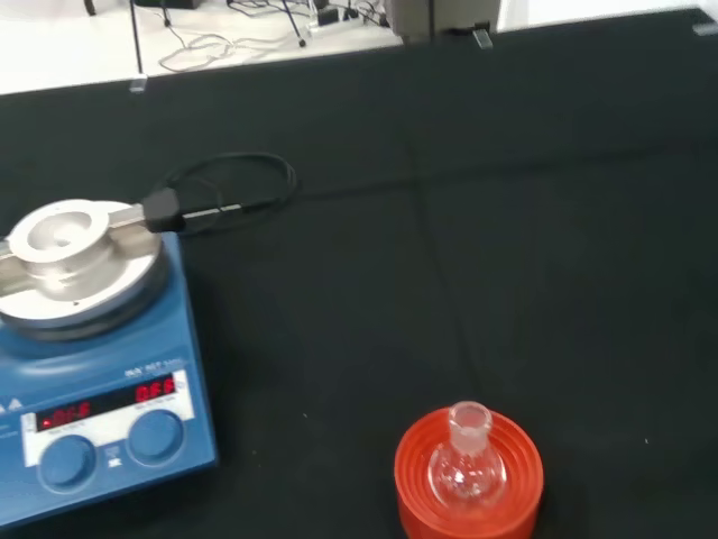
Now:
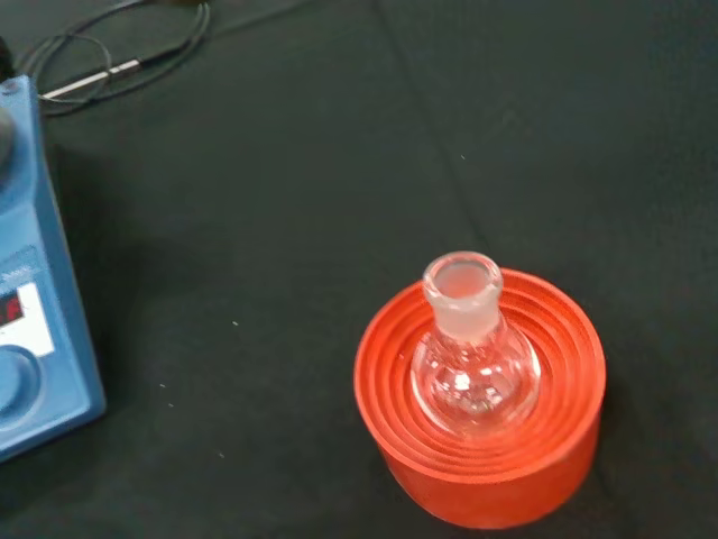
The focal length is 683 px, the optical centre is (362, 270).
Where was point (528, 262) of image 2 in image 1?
[505, 405]
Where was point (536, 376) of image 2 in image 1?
[503, 481]
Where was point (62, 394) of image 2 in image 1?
[196, 448]
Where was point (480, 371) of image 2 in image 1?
[470, 472]
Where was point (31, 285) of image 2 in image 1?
[182, 371]
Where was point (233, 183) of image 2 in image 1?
[308, 314]
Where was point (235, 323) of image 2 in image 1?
[304, 415]
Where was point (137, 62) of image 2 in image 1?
[240, 206]
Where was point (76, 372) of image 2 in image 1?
[207, 434]
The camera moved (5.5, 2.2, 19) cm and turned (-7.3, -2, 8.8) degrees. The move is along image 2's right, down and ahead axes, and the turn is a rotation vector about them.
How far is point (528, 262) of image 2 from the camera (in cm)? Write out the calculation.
In image 1: (505, 405)
Lens distortion: small
Without the rotation = (505, 405) rotated by (7.3, 2, -8.8) degrees = (540, 292)
Disparity in y = 292 - 262 = 30 px
Pixels from centre = 292 - 270 = 22 px
Depth = (focal length * move down - pixels from centre * move ahead) / disparity = (683 * 2.2 - 22 * 19) / 30 = (1502.6 - 418) / 30 = 1084.6 / 30 = 36.2 cm
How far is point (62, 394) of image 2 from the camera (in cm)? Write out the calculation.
In image 1: (196, 448)
Lens distortion: small
Without the rotation = (196, 448) rotated by (7.3, 2, -8.8) degrees = (247, 377)
Disparity in x = 247 - 62 = 185 px
Pixels from centre = 247 - 362 = -115 px
Depth = (focal length * move right - pixels from centre * move ahead) / disparity = (683 * 5.5 - (-115) * 19) / 185 = (3756.5 - (-2185)) / 185 = 5941.5 / 185 = 32.1 cm
